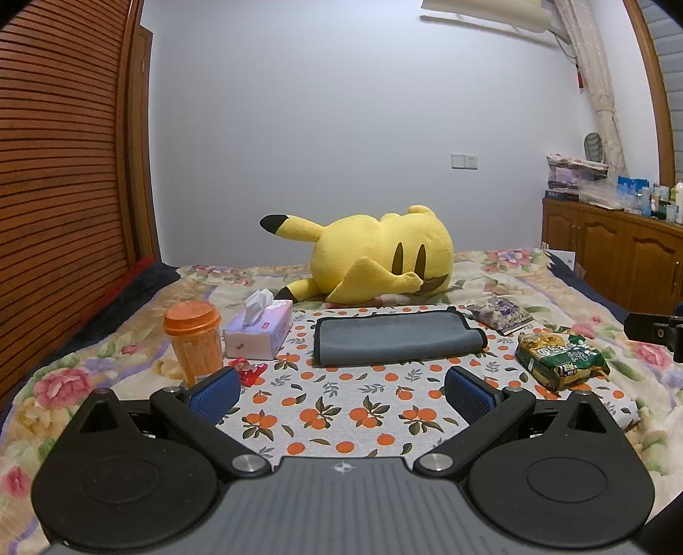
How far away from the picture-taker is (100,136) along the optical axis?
0.636 m

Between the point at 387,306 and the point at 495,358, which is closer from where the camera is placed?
the point at 495,358

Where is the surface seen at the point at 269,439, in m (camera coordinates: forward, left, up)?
(0.347, 0.090, -0.172)

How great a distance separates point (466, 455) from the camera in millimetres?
62

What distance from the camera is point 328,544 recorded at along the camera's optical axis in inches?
1.51

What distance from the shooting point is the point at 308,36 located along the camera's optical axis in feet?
4.703

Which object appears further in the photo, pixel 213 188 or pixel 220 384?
pixel 213 188

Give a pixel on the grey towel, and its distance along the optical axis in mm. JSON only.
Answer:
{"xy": [395, 337], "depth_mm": 569}

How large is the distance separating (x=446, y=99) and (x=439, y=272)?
55.83 inches

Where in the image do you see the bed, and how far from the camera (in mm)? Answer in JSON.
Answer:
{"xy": [77, 376], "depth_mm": 388}

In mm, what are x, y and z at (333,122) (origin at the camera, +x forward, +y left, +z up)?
(1637, 65, 1002)

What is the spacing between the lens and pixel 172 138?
1624mm

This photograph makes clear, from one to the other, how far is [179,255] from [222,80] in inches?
46.26

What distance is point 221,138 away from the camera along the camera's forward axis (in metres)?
1.645

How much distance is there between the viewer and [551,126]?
1.580 m

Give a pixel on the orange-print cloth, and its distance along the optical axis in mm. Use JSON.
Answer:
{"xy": [342, 410], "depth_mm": 400}

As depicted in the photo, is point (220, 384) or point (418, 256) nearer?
point (220, 384)

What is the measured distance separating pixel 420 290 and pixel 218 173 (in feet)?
4.978

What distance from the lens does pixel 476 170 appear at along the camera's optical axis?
5.653ft

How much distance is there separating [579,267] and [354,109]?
62.49 inches
